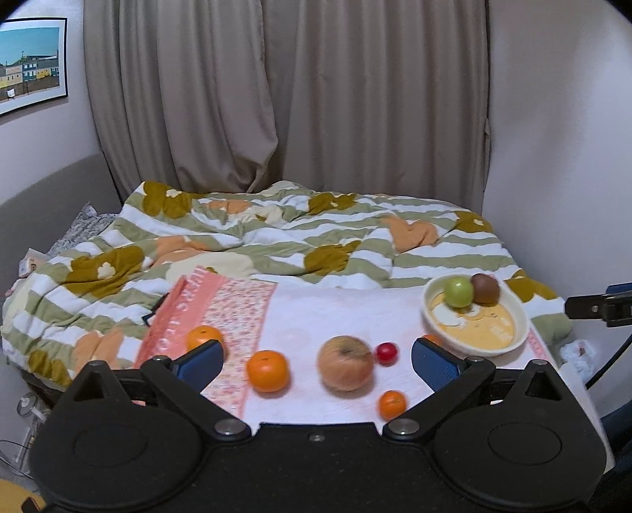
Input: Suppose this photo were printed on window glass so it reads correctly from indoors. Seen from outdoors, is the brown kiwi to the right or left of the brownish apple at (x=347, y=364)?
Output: Left
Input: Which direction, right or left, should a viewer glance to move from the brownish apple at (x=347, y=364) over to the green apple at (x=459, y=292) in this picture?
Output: Right
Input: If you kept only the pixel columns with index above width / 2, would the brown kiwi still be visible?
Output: Yes
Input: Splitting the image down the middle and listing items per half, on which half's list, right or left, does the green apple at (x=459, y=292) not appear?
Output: Left
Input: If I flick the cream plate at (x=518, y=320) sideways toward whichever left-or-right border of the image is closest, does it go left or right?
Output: Right
